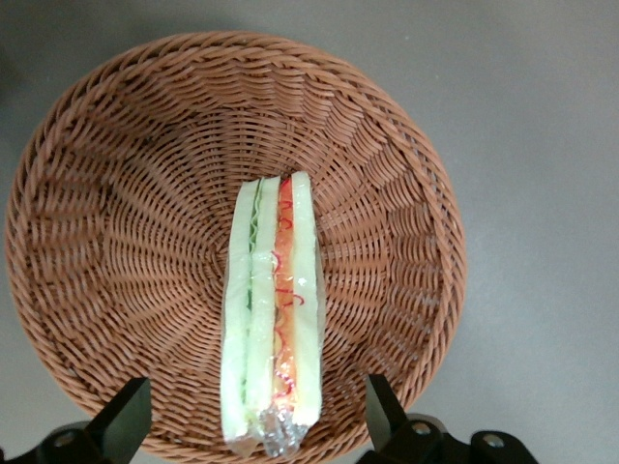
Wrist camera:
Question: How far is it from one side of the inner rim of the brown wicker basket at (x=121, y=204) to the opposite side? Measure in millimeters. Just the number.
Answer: 268

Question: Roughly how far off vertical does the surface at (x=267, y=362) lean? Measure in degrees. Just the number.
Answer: 47

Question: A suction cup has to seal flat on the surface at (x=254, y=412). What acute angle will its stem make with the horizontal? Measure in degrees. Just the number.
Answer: 75

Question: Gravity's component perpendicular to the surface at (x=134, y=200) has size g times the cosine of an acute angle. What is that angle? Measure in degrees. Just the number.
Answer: 3

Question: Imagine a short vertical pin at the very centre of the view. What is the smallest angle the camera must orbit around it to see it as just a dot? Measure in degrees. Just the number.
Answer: 12

